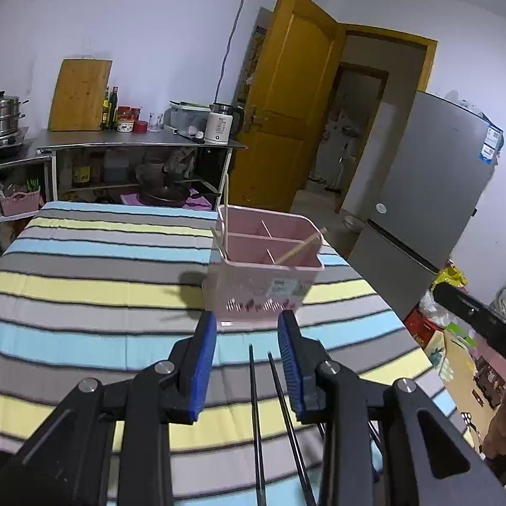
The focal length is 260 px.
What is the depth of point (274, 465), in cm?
20.3
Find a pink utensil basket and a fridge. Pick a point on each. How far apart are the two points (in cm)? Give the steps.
Pink utensil basket: at (245, 285), depth ~ 33.3 cm
Fridge: at (441, 170), depth ~ 90.0 cm
Offset in the image plane ~ 100.2 cm
Depth offset = 90.0 - 33.3 = 56.7 cm
Distance = sqrt(offset in the image plane**2 + depth offset**2) = sqrt(100.2**2 + 56.7**2) = 115.1 cm
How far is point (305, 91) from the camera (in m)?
1.655
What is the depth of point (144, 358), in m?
0.277
